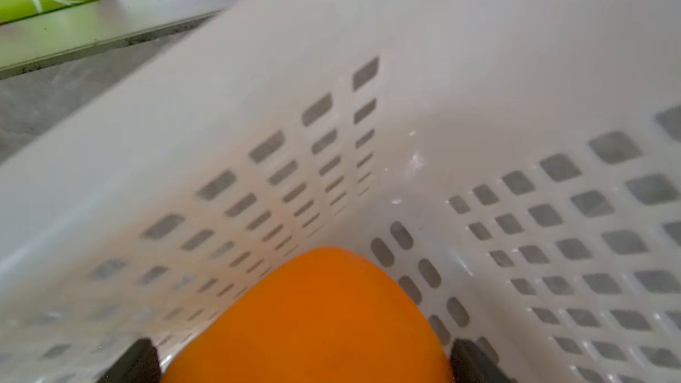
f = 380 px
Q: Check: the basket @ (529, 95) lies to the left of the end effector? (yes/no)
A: no
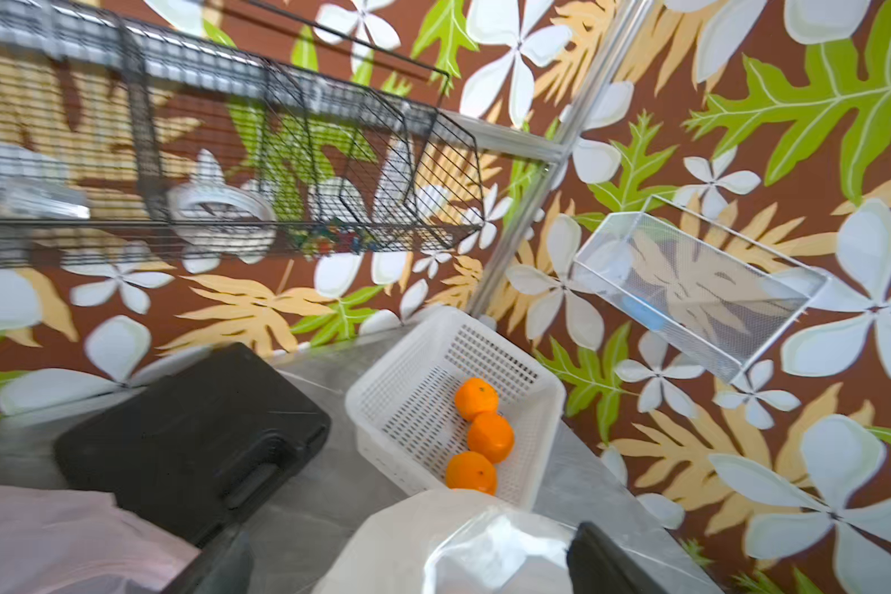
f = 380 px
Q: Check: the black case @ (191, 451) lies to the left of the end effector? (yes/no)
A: yes
